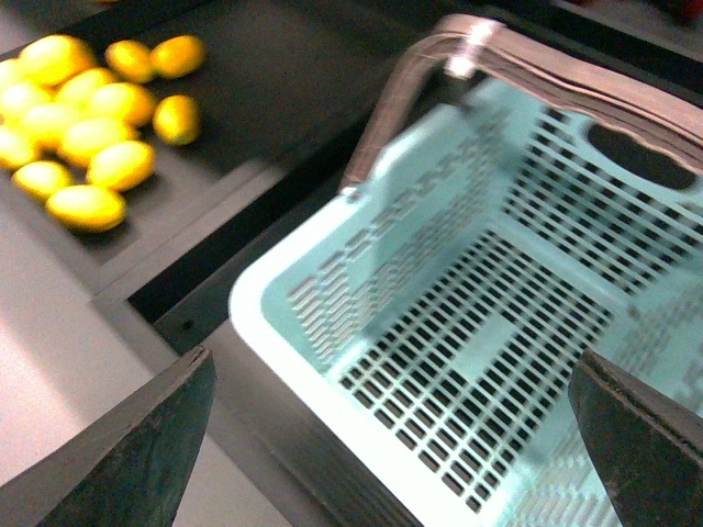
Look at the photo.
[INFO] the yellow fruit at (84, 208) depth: 48.4 centimeters
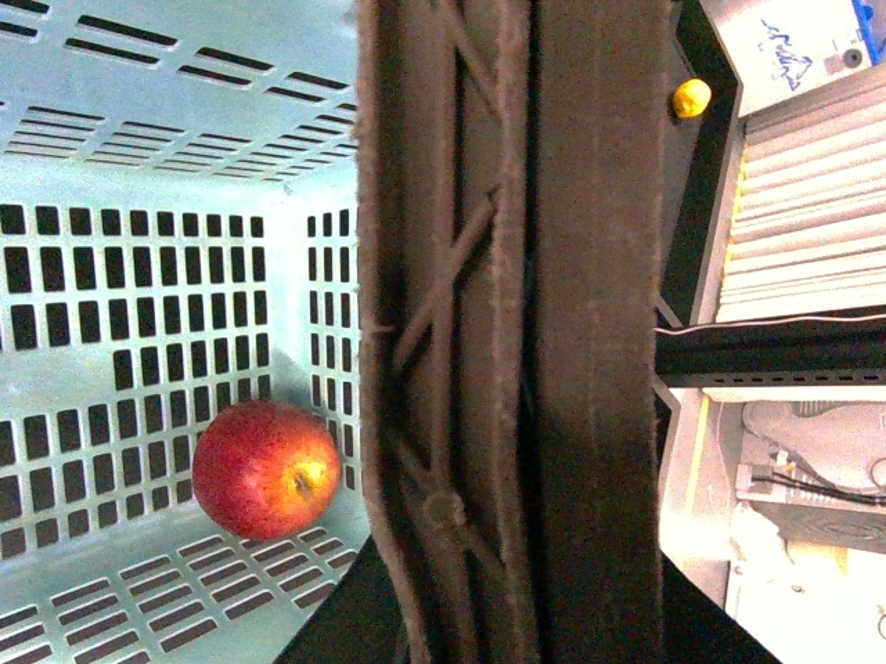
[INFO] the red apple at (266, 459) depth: 27.6 centimeters
